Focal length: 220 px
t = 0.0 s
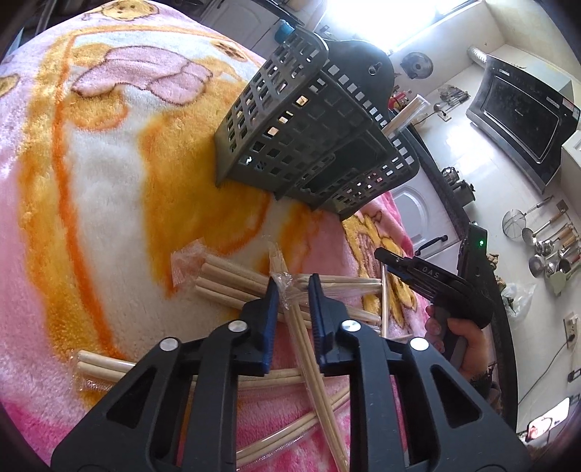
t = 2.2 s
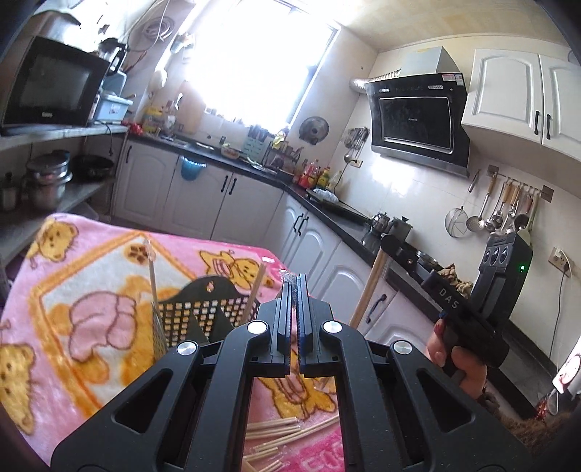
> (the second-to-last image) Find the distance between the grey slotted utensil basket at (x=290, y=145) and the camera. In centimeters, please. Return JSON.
{"result_cm": 14.7}
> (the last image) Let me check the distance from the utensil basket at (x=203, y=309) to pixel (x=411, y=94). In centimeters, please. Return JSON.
{"result_cm": 150.7}
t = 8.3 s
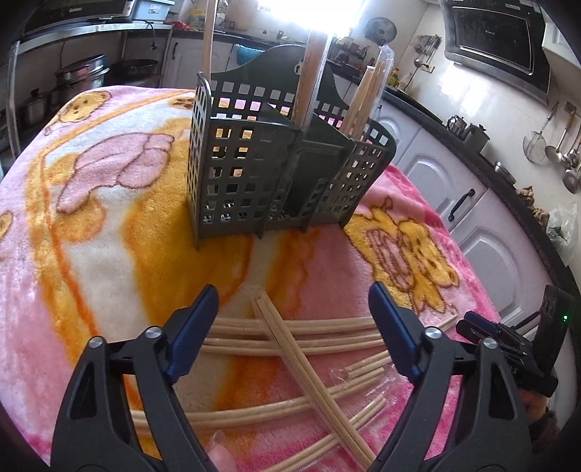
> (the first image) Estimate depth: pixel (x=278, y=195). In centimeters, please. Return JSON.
{"result_cm": 19.5}
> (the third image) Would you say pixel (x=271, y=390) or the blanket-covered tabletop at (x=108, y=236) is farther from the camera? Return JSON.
{"result": "blanket-covered tabletop at (x=108, y=236)"}
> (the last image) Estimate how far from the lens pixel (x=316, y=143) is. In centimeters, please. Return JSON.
{"result_cm": 14.9}
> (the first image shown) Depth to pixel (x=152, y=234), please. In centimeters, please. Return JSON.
{"result_cm": 10.6}
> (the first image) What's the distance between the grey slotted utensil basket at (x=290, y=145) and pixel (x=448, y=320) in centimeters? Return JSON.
{"result_cm": 24.3}
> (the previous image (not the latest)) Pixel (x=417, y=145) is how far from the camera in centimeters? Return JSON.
{"result_cm": 119.5}
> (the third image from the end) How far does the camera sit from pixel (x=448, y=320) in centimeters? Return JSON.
{"result_cm": 19.1}
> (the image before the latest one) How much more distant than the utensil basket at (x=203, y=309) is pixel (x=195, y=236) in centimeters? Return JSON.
{"result_cm": 130.2}
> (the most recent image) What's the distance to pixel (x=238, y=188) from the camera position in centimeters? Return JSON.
{"result_cm": 15.2}
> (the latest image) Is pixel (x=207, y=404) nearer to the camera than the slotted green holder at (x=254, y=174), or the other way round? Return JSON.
{"result": "pixel (x=207, y=404)"}
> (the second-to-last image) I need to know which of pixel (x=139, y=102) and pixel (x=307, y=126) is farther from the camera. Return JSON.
{"result": "pixel (x=307, y=126)"}
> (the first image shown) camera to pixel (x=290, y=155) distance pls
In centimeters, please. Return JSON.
{"result_cm": 15.7}
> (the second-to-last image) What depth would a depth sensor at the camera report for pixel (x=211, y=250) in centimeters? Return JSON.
{"result_cm": 67.1}
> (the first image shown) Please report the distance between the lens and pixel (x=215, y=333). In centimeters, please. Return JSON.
{"result_cm": 7.1}
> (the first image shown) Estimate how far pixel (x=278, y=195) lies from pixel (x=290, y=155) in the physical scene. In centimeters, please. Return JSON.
{"result_cm": 4.6}
